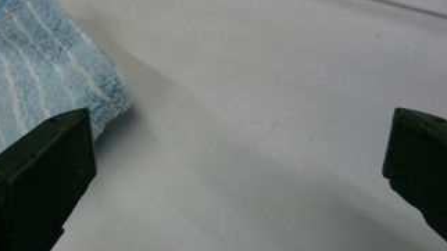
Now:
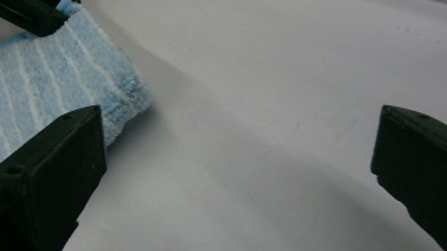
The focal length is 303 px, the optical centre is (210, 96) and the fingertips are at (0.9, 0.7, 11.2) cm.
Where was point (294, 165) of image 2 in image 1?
[271, 163]
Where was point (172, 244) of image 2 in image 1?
[152, 242]
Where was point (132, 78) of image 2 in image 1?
[113, 79]
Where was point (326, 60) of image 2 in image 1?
[303, 64]
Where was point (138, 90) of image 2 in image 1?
[118, 90]
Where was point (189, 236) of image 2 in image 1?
[169, 234]
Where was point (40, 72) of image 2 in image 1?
[26, 77]
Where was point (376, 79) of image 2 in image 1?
[349, 81]
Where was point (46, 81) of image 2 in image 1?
[31, 84]
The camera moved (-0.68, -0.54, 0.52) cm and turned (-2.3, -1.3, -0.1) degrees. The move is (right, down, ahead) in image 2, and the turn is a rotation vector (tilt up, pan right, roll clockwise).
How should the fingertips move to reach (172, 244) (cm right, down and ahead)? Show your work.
Match in image 1: (152, 242)
Lens distortion: small
Corrected for the turn = (152, 242) rotated by (2.3, 1.3, 0.1) degrees = (160, 227)
Parallax in y = 227 - 244 = -17 px
Pixels from centre = 227 - 96 = 131 px
Depth = (focal length * move down - pixels from centre * move ahead) / parallax = (303 * (-0.54) - 131 * 0.52) / (-17) = (-163.62 - 68.12) / (-17) = -231.74 / (-17) = 13.6 cm
Right of the camera = (x - centre x) * depth / focal length = (172 - 210) * 13.6 / 303 = -1.7 cm
Down from the camera = (y - centre y) * depth / focal length = (244 - 96) * 13.6 / 303 = 6.6 cm
Offset = (right, down, depth) - fingertips = (-1.7, 6.6, 13.6) - (0.9, 0.7, 11.2) = (-2.6, 5.9, 2.4) cm
Between the fingers? no
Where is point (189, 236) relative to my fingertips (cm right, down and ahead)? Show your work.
Match in image 1: (169, 234)
Lens distortion: small
Corrected for the turn = (169, 234) rotated by (2.3, 1.3, 0.1) degrees = (176, 219)
Parallax in y = 219 - 236 = -17 px
Pixels from centre = 219 - 96 = 123 px
Depth = (focal length * move down - pixels from centre * move ahead) / parallax = (303 * (-0.54) - 123 * 0.52) / (-17) = (-163.62 - 63.96) / (-17) = -227.58 / (-17) = 13.4 cm
Right of the camera = (x - centre x) * depth / focal length = (189 - 210) * 13.4 / 303 = -0.9 cm
Down from the camera = (y - centre y) * depth / focal length = (236 - 96) * 13.4 / 303 = 6.2 cm
Offset = (right, down, depth) - fingertips = (-0.9, 6.2, 13.4) - (0.9, 0.7, 11.2) = (-1.8, 5.5, 2.2) cm
Between the fingers? no
